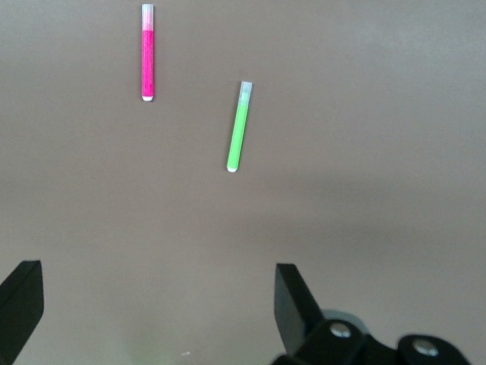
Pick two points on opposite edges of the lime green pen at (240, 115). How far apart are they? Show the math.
Physical size ≈ 13.1 cm
Endpoints: (231, 172), (247, 82)
Apparent size = sqrt((247 - 231)^2 + (172 - 82)^2) = 91 px
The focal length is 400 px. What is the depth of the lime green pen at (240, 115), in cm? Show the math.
Depth = focal length * physical size / apparent size = 400 * 13.1 / 91 = 57.6 cm
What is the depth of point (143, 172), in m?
0.59
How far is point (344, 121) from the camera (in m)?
0.57
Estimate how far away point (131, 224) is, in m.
0.60
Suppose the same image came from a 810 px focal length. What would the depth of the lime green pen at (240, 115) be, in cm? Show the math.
Depth = focal length * physical size / apparent size = 810 * 13.1 / 91 = 116.6 cm
